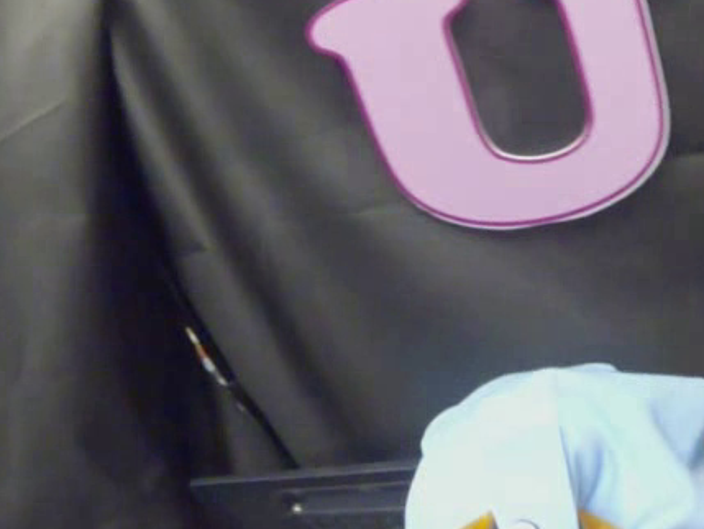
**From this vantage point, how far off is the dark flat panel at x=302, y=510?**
The dark flat panel at x=302, y=510 sits about 390mm away.

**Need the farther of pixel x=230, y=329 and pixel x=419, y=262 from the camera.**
pixel x=230, y=329

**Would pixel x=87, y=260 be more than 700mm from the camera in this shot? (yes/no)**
no

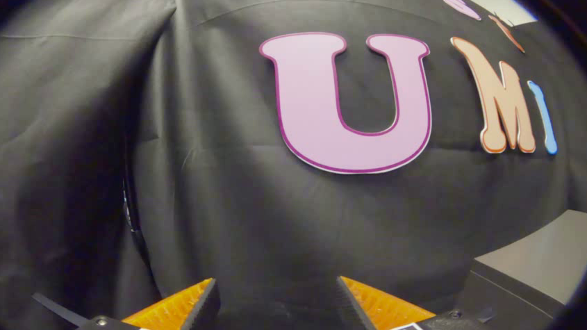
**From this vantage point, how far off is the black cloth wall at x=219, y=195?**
The black cloth wall at x=219, y=195 sits about 306mm away.

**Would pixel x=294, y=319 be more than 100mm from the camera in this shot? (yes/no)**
yes

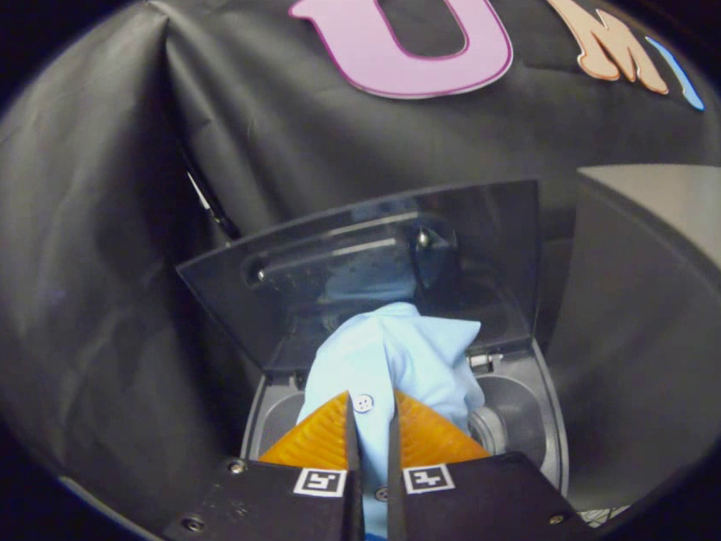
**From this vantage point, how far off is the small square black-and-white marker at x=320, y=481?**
The small square black-and-white marker at x=320, y=481 sits about 58mm away.

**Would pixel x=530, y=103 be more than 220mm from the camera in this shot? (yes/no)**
yes

